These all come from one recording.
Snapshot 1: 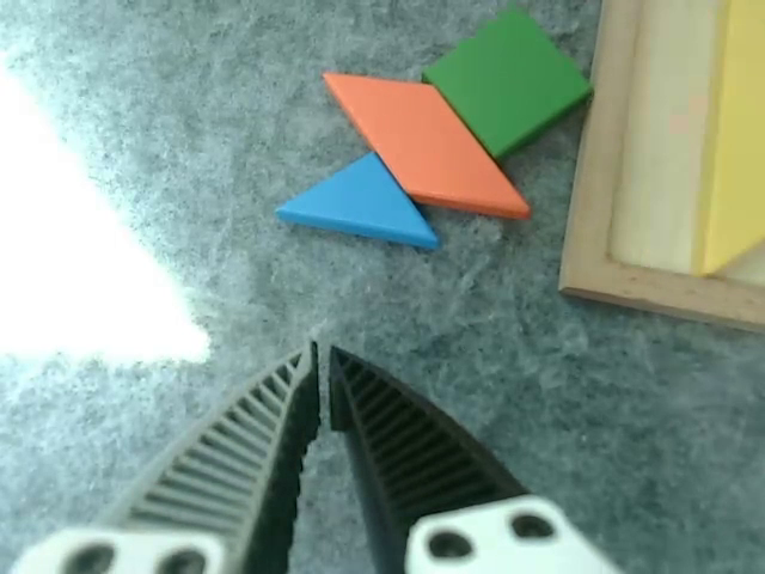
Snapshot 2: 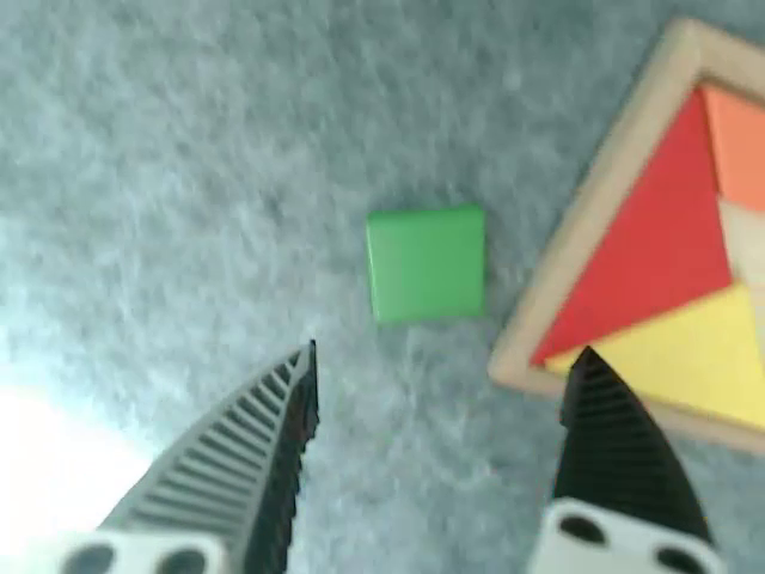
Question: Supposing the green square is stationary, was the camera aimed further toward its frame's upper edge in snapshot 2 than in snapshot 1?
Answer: yes

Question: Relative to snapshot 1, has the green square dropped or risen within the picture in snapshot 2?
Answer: dropped

